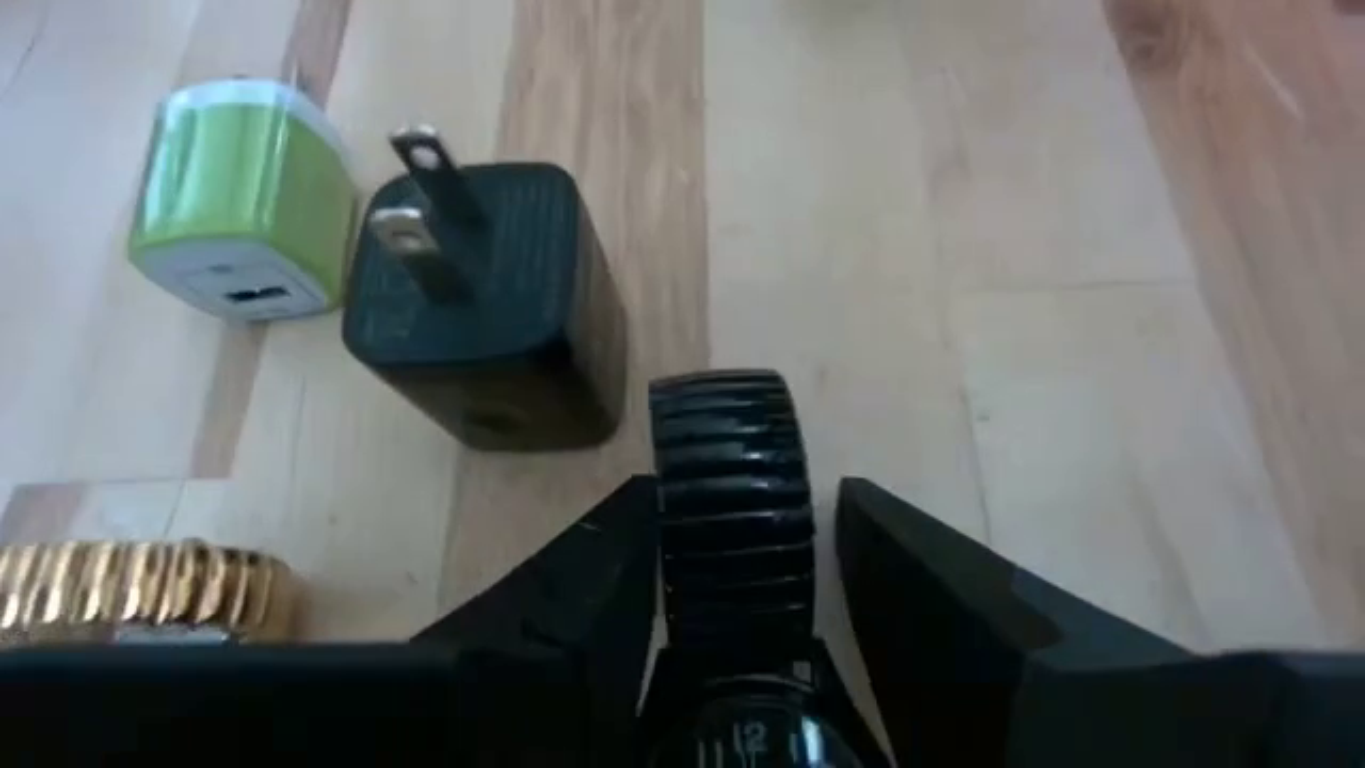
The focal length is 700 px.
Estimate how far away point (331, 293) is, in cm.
13.7
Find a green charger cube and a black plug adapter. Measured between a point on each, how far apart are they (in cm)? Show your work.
Green charger cube: at (242, 197), depth ~ 11.9 cm
Black plug adapter: at (487, 301), depth ~ 9.1 cm
Offset in the image plane ~ 5.5 cm
Depth offset = 11.9 - 9.1 = 2.8 cm
Straight-line distance = sqrt(offset in the image plane**2 + depth offset**2) = sqrt(5.5**2 + 2.8**2) = 6.2 cm
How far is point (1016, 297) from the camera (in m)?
0.125
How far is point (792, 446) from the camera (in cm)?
9.6
